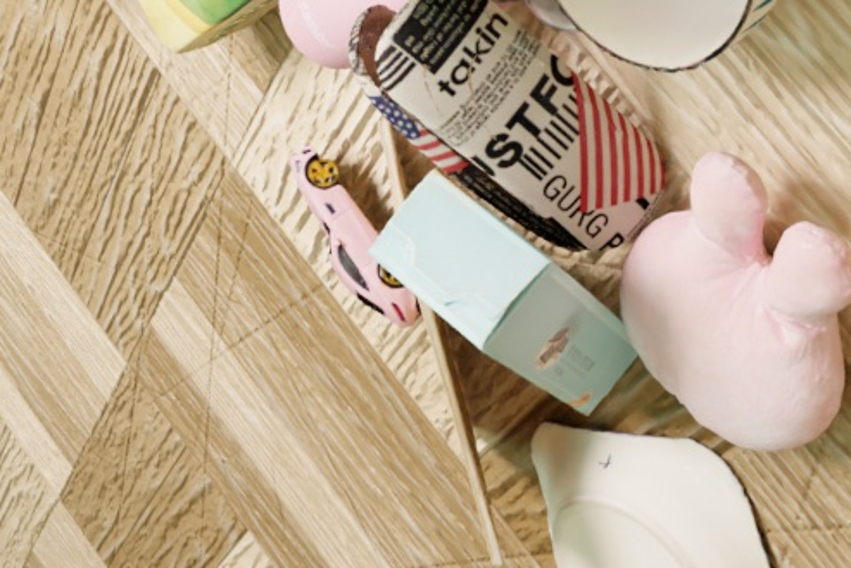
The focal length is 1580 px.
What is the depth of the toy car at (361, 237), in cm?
92.2
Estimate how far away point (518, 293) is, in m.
0.729
